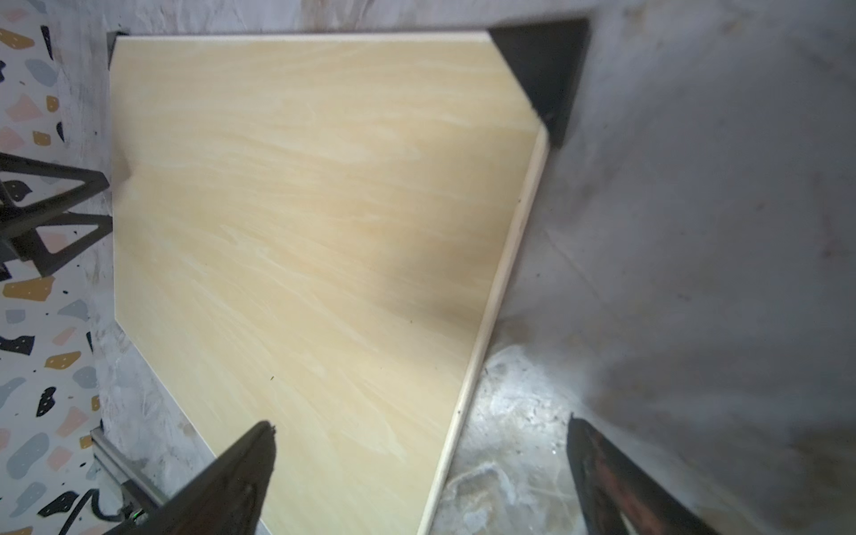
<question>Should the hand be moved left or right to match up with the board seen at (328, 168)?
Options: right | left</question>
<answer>left</answer>
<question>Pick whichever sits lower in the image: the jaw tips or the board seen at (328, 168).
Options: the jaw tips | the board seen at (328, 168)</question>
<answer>the jaw tips</answer>
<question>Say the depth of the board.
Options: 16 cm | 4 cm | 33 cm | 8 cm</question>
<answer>16 cm</answer>
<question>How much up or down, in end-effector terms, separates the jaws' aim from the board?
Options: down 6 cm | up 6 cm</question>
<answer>up 6 cm</answer>
